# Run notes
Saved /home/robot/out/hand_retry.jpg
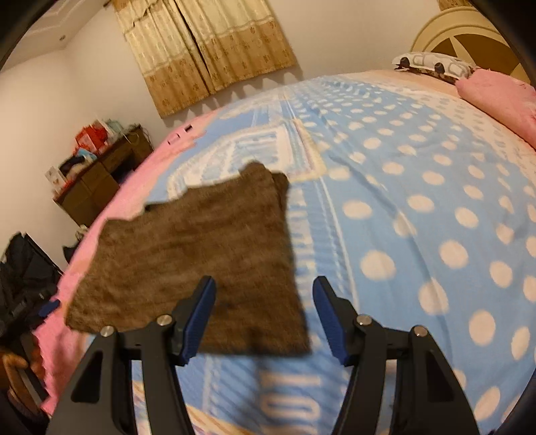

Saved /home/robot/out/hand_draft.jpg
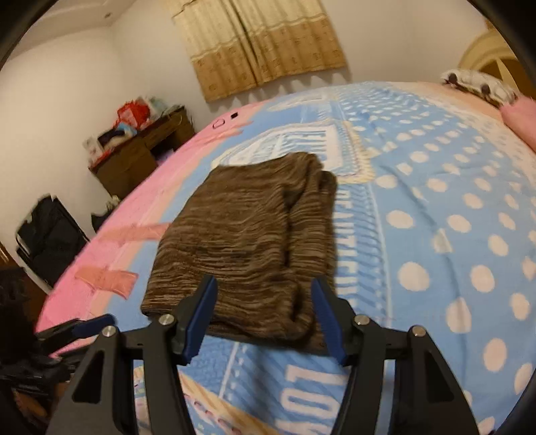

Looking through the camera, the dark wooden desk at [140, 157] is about 140.4 cm away.
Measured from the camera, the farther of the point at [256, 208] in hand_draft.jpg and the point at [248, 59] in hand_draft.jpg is the point at [248, 59] in hand_draft.jpg.
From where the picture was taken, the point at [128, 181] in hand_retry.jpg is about 64.0 cm away.
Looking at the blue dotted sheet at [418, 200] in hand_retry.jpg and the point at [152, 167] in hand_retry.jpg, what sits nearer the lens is the blue dotted sheet at [418, 200] in hand_retry.jpg.
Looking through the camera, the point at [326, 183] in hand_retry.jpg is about 23.3 cm away.
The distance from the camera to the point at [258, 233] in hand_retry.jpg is 20.5 cm.
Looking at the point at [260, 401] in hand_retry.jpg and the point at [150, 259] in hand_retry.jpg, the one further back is the point at [150, 259] in hand_retry.jpg.
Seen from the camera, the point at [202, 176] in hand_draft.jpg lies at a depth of 42.1 cm.
